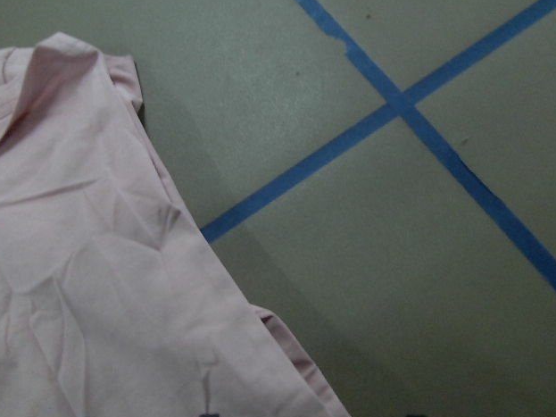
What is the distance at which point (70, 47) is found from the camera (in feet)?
0.828

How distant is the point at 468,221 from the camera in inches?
8.02

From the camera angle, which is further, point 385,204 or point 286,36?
point 286,36

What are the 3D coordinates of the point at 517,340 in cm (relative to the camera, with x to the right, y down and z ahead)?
(10.7, 5.9, 18.5)

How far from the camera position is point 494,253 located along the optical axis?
0.649 feet

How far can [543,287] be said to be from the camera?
190 mm

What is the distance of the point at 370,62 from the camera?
23.7cm

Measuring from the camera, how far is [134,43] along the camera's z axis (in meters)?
0.267

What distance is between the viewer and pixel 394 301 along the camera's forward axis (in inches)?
7.80

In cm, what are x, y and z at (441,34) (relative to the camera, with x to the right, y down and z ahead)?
(9.3, -9.9, 23.5)

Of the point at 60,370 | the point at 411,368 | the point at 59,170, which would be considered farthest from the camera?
the point at 59,170

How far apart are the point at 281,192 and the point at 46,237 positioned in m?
0.132

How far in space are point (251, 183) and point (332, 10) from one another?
0.392 ft

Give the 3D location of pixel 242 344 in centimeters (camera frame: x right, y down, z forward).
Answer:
(-1.7, 6.4, 19.5)

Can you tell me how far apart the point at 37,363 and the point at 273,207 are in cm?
14.7

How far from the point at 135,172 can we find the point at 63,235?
5.2 cm

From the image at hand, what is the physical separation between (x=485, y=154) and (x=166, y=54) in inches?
7.74

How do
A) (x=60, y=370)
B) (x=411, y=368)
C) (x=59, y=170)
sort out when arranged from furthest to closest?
(x=59, y=170) > (x=60, y=370) > (x=411, y=368)

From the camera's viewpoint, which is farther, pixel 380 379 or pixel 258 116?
pixel 258 116

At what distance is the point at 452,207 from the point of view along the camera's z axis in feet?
0.679

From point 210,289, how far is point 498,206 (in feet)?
0.486

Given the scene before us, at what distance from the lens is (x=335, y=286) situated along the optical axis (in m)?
0.205

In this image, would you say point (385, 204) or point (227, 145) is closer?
point (385, 204)
